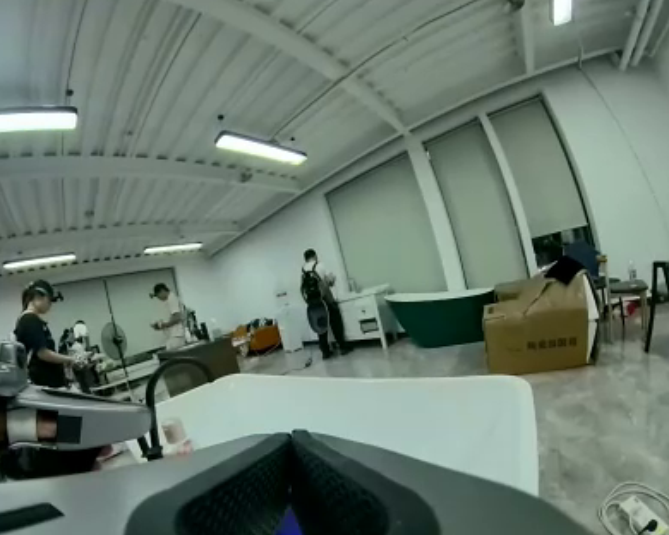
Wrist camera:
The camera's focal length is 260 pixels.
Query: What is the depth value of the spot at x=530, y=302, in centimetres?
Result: ~167.2 cm
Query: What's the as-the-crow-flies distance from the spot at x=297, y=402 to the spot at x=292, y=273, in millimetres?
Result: ~3827 mm
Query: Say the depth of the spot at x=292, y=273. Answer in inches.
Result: ~187.0 in
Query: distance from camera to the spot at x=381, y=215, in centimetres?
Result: ~392.8 cm
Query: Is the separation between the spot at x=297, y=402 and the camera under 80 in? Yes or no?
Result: yes
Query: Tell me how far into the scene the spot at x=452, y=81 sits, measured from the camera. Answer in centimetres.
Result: ~273.6 cm
